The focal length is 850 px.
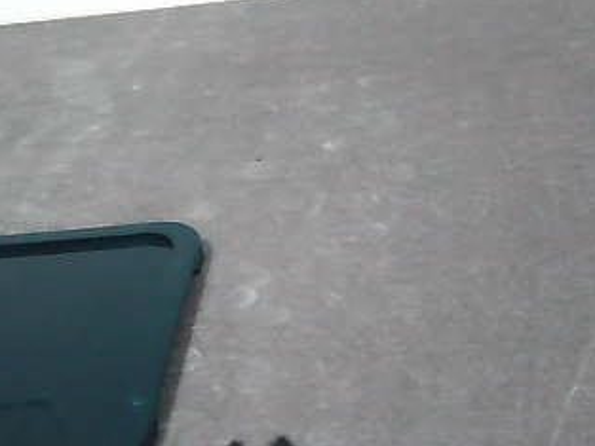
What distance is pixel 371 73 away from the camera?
54.8 centimetres

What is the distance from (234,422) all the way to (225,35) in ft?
1.340

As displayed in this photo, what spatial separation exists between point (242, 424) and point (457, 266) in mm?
119

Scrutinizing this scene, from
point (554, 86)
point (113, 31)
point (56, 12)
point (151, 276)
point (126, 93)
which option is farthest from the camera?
point (56, 12)

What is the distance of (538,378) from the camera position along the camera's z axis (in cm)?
29.7

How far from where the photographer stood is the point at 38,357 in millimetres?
332

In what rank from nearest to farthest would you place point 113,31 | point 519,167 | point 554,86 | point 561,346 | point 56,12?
point 561,346, point 519,167, point 554,86, point 113,31, point 56,12

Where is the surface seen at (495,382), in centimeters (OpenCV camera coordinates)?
(6.8, 5.5, 29.8)

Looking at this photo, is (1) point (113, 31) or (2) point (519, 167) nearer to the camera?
(2) point (519, 167)

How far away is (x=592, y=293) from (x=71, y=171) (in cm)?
28.5

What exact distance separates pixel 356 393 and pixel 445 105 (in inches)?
9.43

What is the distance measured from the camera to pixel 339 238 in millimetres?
387

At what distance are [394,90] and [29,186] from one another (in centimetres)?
22.0

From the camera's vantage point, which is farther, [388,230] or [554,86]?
[554,86]

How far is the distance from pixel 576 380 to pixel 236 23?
0.444 metres

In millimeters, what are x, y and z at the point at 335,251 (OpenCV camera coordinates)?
(17, 13, 378)

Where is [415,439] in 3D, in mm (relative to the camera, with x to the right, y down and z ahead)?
(38, 71, 278)

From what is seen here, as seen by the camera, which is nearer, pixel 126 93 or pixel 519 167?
pixel 519 167

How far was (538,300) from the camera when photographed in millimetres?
334

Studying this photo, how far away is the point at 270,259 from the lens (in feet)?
1.241

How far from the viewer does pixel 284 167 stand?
1.483 feet

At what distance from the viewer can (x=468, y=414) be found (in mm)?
285

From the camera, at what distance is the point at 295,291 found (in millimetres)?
356
